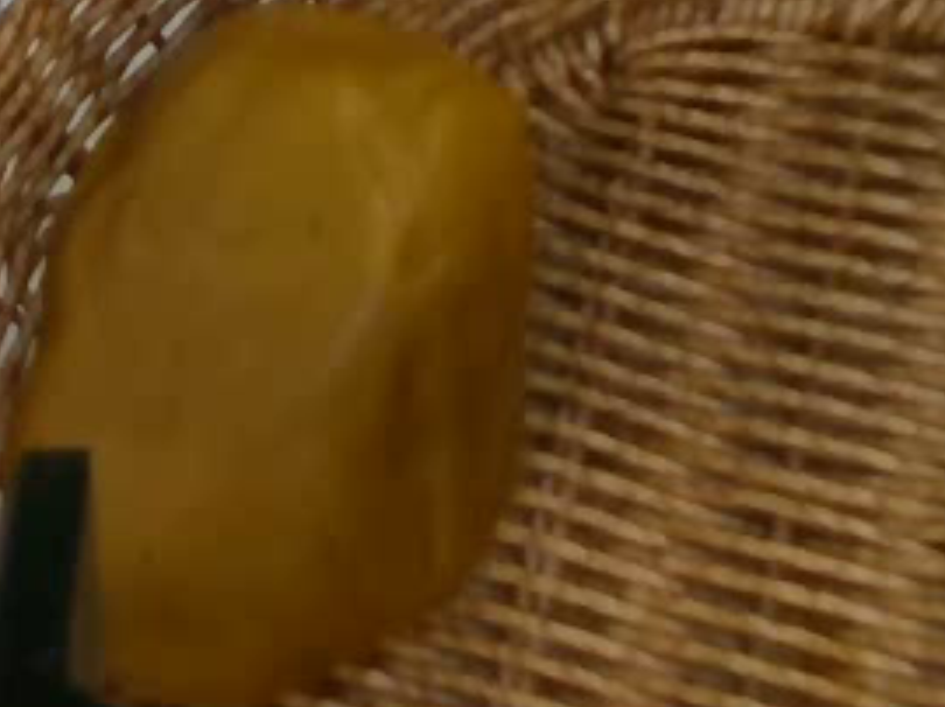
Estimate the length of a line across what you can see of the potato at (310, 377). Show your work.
True size ≈ 6.3 cm
Edges: (42, 314), (522, 428)
Apparent size = sqrt((522 - 42)^2 + (428 - 314)^2) = 493 px
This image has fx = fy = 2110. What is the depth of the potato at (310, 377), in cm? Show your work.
Depth = focal length * true size / apparent size = 2110 * 6.3 / 493 = 27.0 cm
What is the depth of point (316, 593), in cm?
25.1
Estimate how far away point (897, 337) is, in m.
0.283
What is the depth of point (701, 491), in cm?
28.1
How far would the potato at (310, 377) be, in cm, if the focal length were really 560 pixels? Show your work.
Depth = focal length * true size / apparent size = 560 * 6.3 / 493 = 7.2 cm
